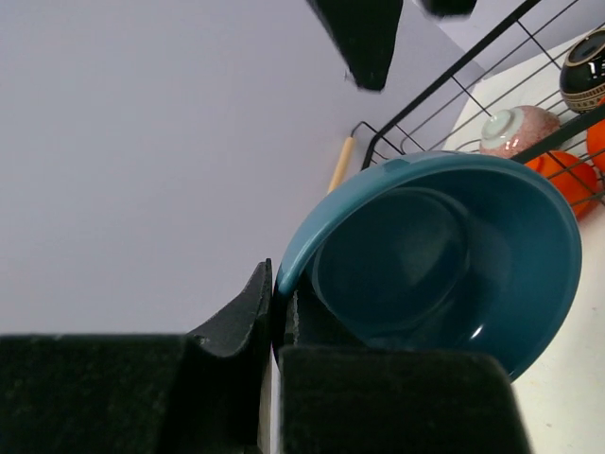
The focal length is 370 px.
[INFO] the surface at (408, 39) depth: 30.4 in
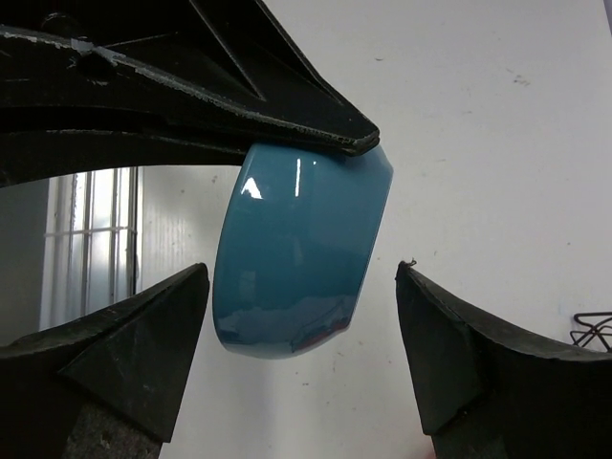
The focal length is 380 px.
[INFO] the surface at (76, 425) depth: 2.8 in
